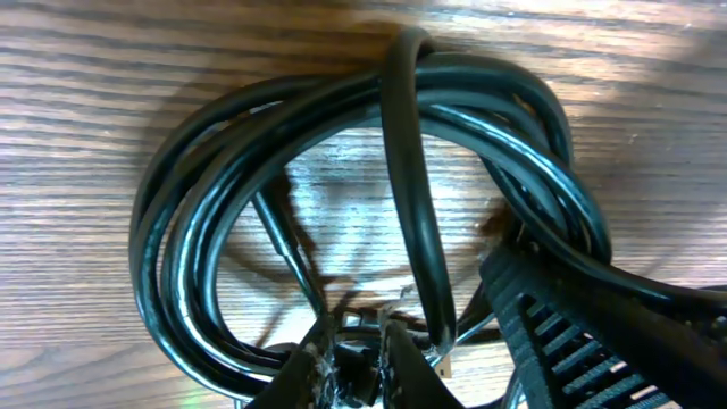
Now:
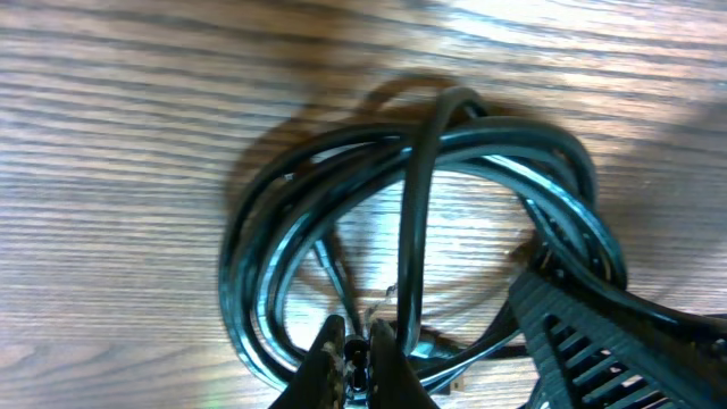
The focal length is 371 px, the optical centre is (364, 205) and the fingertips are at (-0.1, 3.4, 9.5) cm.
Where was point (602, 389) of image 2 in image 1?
[585, 377]
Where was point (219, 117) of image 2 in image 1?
[103, 69]
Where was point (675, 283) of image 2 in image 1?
[668, 253]
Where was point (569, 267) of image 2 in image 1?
[542, 239]
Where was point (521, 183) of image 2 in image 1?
[479, 140]
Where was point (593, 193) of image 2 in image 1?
[567, 150]
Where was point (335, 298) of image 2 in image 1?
[290, 285]
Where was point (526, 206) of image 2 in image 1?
[489, 168]
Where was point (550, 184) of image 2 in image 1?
[512, 140]
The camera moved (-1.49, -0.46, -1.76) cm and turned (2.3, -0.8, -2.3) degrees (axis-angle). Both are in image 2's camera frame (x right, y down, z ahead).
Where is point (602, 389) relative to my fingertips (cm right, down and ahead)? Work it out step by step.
Match in image 1: (585, 377)
Lens distortion: small
Without the rotation = (585, 377) rotated by (-2.3, 0.8, 2.3) degrees = (589, 406)
Parallax in y = 406 - 389 = 17 px
Pixels from centre = 406 - 205 = 201 px
Depth = (focal length × move down - pixels from centre × move ahead) / parallax = (371 × (-0.46) - 201 × (-1.76)) / 17 = (-170.66 - (-353.76)) / 17 = 183.1 / 17 = 10.8 cm
Right of the camera = (x - centre x) × depth / focal length = (602 - 364) × 10.8 / 371 = 6.9 cm
Down from the camera = (y - centre y) × depth / focal length = (389 - 205) × 10.8 / 371 = 5.4 cm
Offset = (right, down, depth) - fingertips = (6.9, 5.4, 10.8) - (-0.1, 3.4, 9.5) = (7.0, 2.0, 1.3) cm
If I closed now, would that point be between the fingertips? no
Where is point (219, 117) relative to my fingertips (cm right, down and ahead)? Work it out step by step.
Match in image 1: (103, 69)
Lens distortion: small
Without the rotation = (103, 69) rotated by (-2.3, 0.8, 2.3) degrees = (119, 77)
Parallax in x = 119 - 219 = -100 px
Pixels from centre = 119 - 364 = -245 px
Depth = (focal length × move right - pixels from centre × move ahead) / parallax = (371 × (-1.49) - (-245) × (-1.76)) / (-100) = (-552.79 - 431.2) / (-100) = -983.99 / (-100) = 9.8 cm
Right of the camera = (x - centre x) × depth / focal length = (219 - 364) × 9.8 / 371 = -3.8 cm
Down from the camera = (y - centre y) × depth / focal length = (117 - 205) × 9.8 / 371 = -2.3 cm
Offset = (right, down, depth) - fingertips = (-3.8, -2.3, 9.8) - (-0.1, 3.4, 9.5) = (-3.7, -5.7, 0.3) cm
If I closed now, would that point be between the fingertips? no
